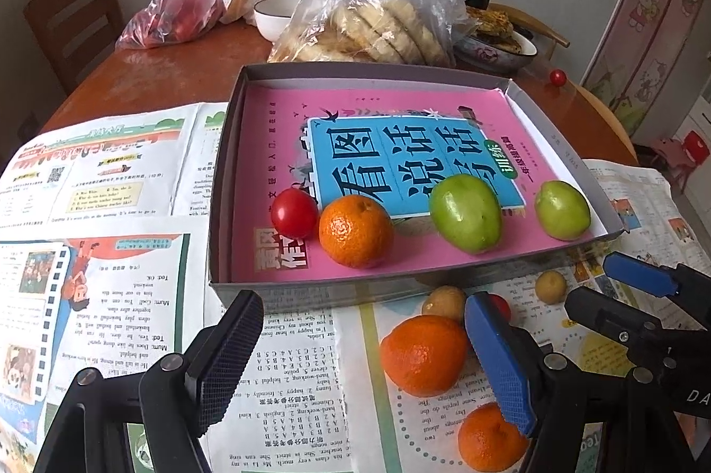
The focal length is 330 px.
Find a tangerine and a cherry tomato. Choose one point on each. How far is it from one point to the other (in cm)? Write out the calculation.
Tangerine: at (354, 228), depth ≈ 17.1 cm
Cherry tomato: at (293, 209), depth ≈ 18.2 cm
Offset across the image ≈ 3.7 cm
Depth offset = 18.2 − 17.1 = 1.1 cm
Total distance = √(offset across the image² + depth offset²) = √(3.7² + 1.1²) = 3.9 cm
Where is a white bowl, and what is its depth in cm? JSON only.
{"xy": [272, 20], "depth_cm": 33.8}
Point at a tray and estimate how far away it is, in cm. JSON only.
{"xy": [384, 132], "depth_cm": 27.8}
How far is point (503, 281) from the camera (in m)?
0.21
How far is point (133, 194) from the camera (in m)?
0.21
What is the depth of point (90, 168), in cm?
21.8
